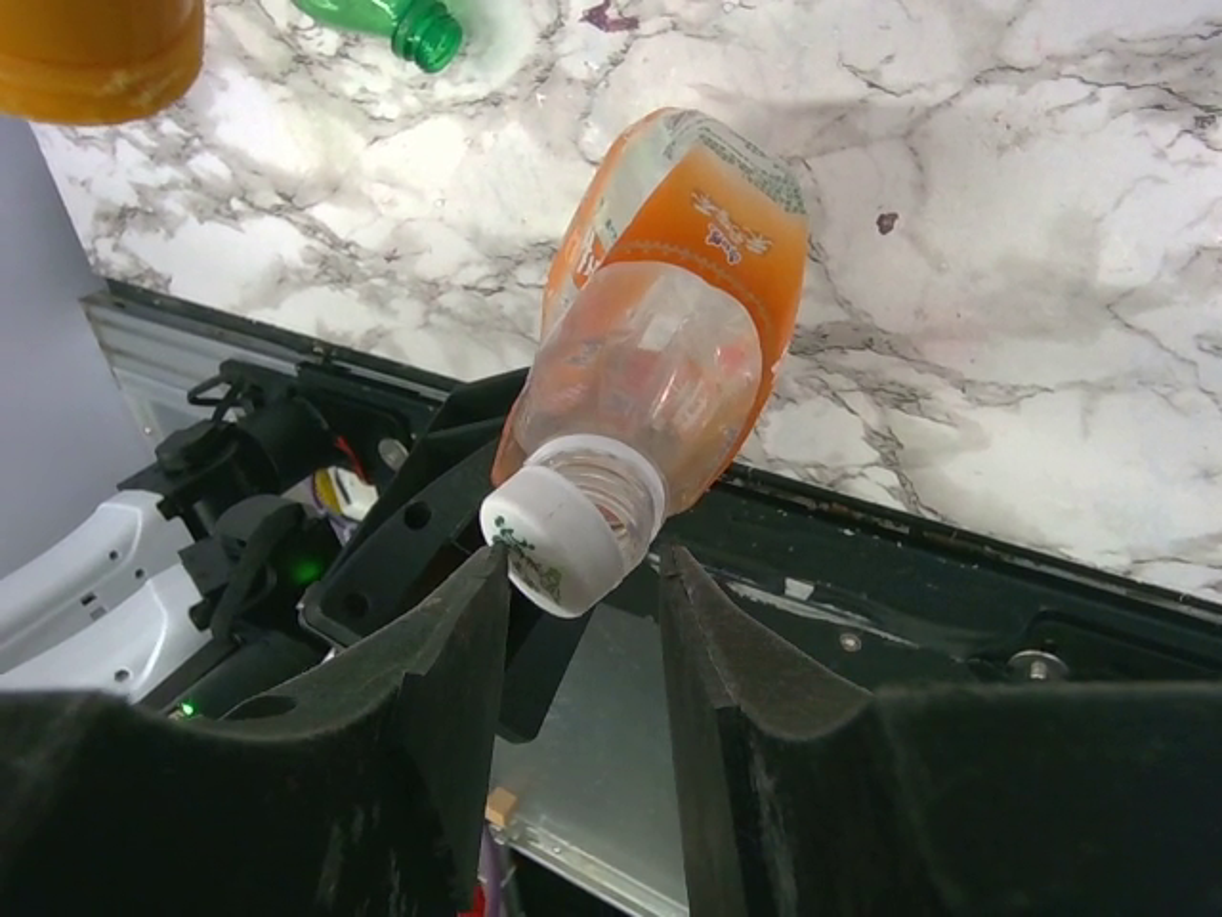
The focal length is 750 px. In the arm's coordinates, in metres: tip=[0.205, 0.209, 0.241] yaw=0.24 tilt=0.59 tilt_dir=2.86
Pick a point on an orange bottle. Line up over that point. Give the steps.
Orange bottle: pixel (673, 295)
Spot straight below the gripper: (587, 562)
Gap right in the picture ≈ -0.007 m, ignoring height (the point only appears right of the landing spot because of the viewpoint)
Gap up in the picture ≈ 0.037 m
Picture right, in the arm's axes = (cos(yaw), sin(yaw)) = (cos(0.24), sin(0.24)) = (0.971, 0.238)
Picture up, in the arm's axes = (-sin(yaw), cos(yaw)) = (-0.238, 0.971)
Move = gap right · picture right + gap up · picture up = -0.007 · (0.971, 0.238) + 0.037 · (-0.238, 0.971) = (-0.016, 0.034) m
New position = tip + move = (0.205, 0.209) + (-0.016, 0.034) = (0.189, 0.243) m
Distance to move = √((-0.016)² + 0.034²) = 0.038 m
Lined up before the move (within 0.02 m)? 0.038 ≥ 0.02, so no
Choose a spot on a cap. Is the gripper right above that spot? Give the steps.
Cap: pixel (566, 562)
Spot straight below the gripper: (587, 562)
Gap right in the picture ≈ 0.000 m
Gap up in the picture ≈ 0.005 m
Picture right, in the arm's axes = (cos(yaw), sin(yaw)) = (cos(0.24), sin(0.24)) = (0.971, 0.238)
Picture up, in the arm's axes = (-sin(yaw), cos(yaw)) = (-0.238, 0.971)
Move = gap right · picture right + gap up · picture up = 0.000 · (0.971, 0.238) + 0.005 · (-0.238, 0.971) = (-0.001, 0.005) m
New position = tip + move = (0.205, 0.209) + (-0.001, 0.005) = (0.204, 0.214) m
Distance to move = √((-0.001)² + 0.005²) = 0.005 m
Lined up (within 0.02 m)? 0.005 < 0.02, so yes
